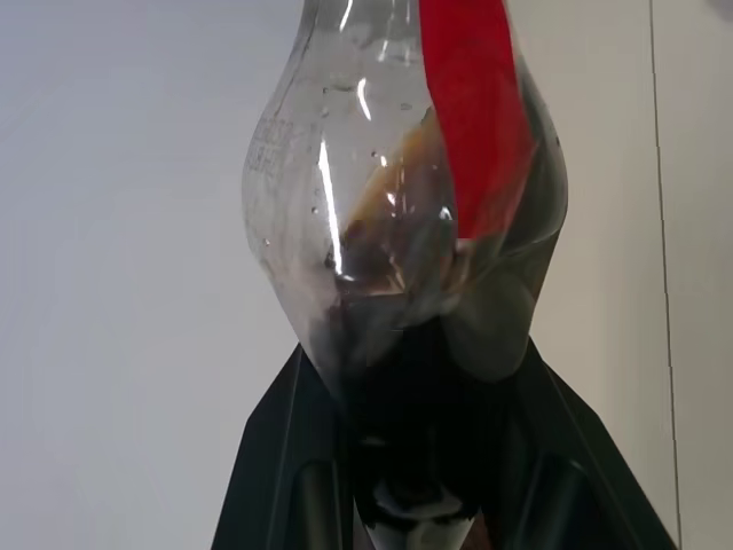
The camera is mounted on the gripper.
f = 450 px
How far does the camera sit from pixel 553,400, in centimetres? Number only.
6.8

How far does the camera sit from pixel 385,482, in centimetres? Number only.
6.8

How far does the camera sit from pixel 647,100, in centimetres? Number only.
31.1

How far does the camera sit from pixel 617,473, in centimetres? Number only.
6.1

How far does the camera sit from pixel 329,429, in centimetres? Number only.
6.1

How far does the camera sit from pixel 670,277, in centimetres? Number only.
25.3

